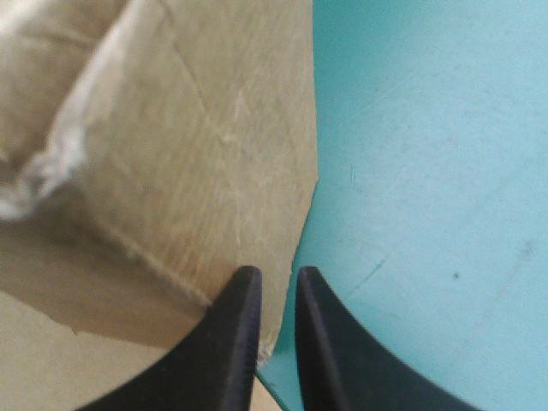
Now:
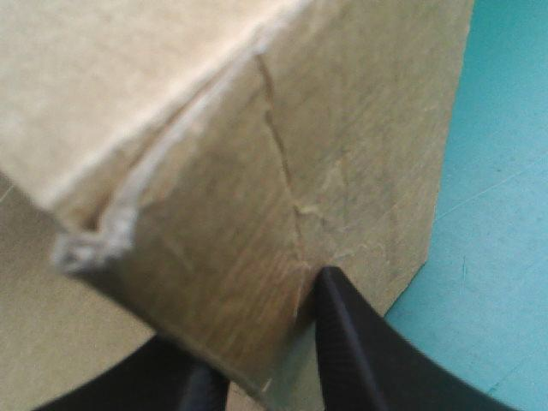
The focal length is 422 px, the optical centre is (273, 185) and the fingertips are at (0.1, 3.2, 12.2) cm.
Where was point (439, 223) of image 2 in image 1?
[330, 139]
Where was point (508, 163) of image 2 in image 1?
[384, 82]
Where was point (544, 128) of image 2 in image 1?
[411, 49]
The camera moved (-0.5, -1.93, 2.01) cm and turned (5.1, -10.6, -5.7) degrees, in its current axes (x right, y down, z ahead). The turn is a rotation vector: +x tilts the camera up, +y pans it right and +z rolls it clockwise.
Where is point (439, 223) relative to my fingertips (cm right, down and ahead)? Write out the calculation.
In image 1: (330, 139)
Lens distortion: small
With the camera's turn undone = (330, 139) rotated by (-5.1, 10.6, 5.7) degrees = (415, 186)
Disparity in y = 186 − 223 = -37 px
Pixels from centre = 186 − 185 = 1 px
Depth = (focal length × move down − pixels from centre × move ahead) / disparity = (422 × (-1.93) − 1 × 2.01) / (-37) = (-814.46 − 2.01) / (-37) = -816.47 / (-37) = 22.1 cm
Right of the camera = (x − centre x) × depth / focal length = (439 − 273) × 22.1 / 422 = 8.7 cm
Down from the camera = (y − centre y) × depth / focal length = (223 − 185) × 22.1 / 422 = 2.0 cm
Offset = (right, down, depth) − fingertips = (8.7, 2.0, 22.1) − (0.1, 3.2, 12.2) = (8.6, -1.2, 9.9) cm
Between the fingers? no
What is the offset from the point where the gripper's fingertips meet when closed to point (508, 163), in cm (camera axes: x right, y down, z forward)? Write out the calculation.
In image 1: (384, 82)
Lens distortion: small
With the camera's turn undone = (384, 82) rotated by (-5.1, 10.6, 5.7) degrees = (479, 131)
Disparity in y = 131 − 163 = -32 px
Pixels from centre = 131 − 185 = -54 px
Depth = (focal length × move down − pixels from centre × move ahead) / disparity = (422 × (-1.93) − (-54) × 2.01) / (-32) = (-814.46 − (-108.54)) / (-32) = -705.92 / (-32) = 22.1 cm
Right of the camera ≈ 12.2 cm
Down from the camera ≈ -1.2 cm
Offset = (right, down, depth) − fingertips = (12.2, -1.2, 22.1) − (0.1, 3.2, 12.2) = (12.1, -4.4, 9.9) cm
Between the fingers? no
